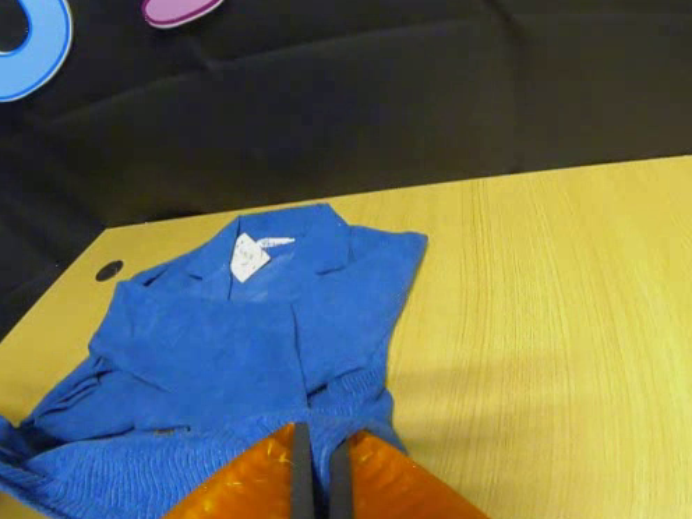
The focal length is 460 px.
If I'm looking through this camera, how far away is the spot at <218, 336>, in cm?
Maybe 43 cm.
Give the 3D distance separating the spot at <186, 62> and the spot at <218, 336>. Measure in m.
My estimate is 0.37 m.
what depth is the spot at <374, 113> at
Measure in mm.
The spot at <374, 113> sits about 493 mm away.
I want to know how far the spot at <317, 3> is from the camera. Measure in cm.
38 cm or so.
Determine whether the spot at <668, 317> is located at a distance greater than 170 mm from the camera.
Yes
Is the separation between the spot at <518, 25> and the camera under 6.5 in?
No
